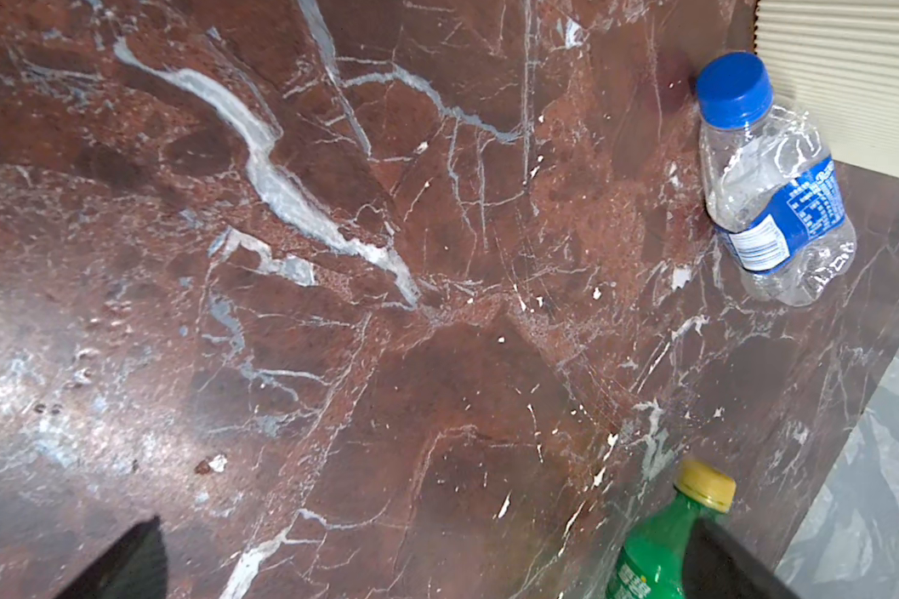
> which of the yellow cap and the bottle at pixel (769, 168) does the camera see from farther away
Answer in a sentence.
The yellow cap is farther.
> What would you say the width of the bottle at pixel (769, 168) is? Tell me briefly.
About 6.6 cm across.
